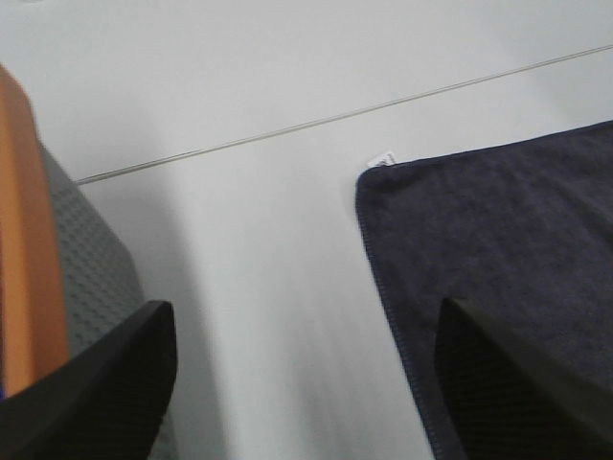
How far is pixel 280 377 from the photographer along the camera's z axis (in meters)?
0.34

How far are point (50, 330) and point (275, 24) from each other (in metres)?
0.45

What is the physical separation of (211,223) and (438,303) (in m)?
0.20

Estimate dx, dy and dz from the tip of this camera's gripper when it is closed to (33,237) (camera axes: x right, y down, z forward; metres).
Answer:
(-0.108, -0.021, 0.070)

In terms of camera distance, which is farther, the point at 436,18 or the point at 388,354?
the point at 436,18

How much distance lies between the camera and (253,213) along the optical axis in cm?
40.9

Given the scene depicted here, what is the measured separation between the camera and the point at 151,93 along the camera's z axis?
496 mm

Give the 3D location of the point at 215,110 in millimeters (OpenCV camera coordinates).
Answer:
(-90, -99, 477)

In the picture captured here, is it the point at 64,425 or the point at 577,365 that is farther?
the point at 577,365

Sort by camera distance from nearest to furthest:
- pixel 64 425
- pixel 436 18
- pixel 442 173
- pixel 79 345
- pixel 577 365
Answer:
pixel 64 425 < pixel 79 345 < pixel 577 365 < pixel 442 173 < pixel 436 18

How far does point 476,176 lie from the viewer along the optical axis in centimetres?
40.6

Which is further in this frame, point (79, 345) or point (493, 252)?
point (493, 252)

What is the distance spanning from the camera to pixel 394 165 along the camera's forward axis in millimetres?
410

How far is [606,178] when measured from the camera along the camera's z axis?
394mm

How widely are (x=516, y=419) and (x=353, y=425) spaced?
0.850ft

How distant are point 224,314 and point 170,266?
6.4 centimetres

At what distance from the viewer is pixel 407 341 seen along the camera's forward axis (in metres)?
0.34

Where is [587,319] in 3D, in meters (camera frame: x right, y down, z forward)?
(0.199, 0.078, 0.336)

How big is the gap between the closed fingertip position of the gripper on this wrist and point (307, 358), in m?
0.23

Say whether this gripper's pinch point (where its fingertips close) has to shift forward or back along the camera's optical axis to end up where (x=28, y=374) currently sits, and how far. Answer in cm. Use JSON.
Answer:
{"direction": "forward", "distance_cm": 3.6}

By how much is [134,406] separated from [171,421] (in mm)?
262

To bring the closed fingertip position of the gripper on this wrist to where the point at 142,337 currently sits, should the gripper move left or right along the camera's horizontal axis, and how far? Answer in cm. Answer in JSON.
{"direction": "left", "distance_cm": 3.3}

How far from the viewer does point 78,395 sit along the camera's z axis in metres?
0.08

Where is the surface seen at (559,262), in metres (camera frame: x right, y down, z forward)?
(0.192, 0.040, 0.360)

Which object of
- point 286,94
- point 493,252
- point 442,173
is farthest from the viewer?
point 286,94

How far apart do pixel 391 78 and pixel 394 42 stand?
5.3 centimetres

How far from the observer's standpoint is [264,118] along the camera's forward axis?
46.6 cm
